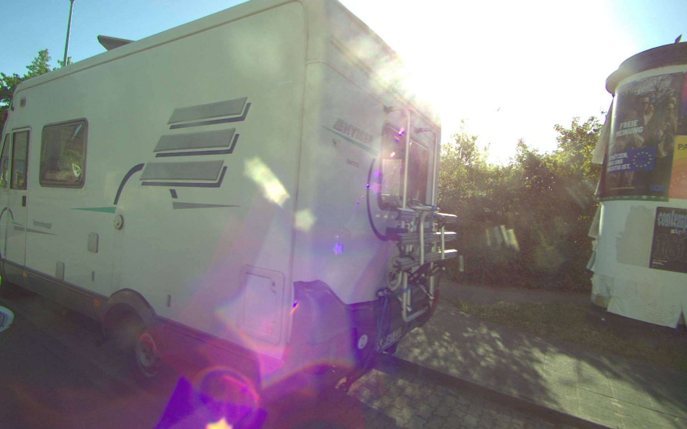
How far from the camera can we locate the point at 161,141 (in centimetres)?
254

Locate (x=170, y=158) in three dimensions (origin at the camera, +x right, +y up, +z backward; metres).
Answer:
(-1.22, 0.44, -2.48)

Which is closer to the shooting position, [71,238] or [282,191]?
[282,191]

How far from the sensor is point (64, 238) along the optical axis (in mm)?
3335

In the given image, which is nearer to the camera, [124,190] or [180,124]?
[180,124]

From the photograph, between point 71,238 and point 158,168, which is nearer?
point 158,168

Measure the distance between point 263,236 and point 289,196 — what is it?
0.27 m

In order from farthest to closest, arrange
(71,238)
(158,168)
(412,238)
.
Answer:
(71,238), (158,168), (412,238)

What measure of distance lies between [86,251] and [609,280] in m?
6.77

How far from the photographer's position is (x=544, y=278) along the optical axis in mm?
8550

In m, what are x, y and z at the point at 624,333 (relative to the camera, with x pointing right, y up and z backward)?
(4.03, -1.51, -5.10)

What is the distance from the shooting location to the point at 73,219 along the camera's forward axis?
325 cm

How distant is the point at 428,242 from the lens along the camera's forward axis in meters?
2.46

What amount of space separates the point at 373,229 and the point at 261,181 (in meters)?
0.85

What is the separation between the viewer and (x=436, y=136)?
337 centimetres

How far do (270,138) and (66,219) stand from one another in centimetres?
261

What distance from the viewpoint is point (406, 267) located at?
2307mm

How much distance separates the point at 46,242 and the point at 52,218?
10.3 inches

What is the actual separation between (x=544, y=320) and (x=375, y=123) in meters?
4.99

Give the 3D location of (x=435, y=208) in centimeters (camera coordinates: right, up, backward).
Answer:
(75, 12, -292)

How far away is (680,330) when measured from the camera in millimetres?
4811

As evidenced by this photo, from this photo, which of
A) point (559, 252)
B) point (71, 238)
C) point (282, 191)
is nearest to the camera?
point (282, 191)

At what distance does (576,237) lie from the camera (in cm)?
855
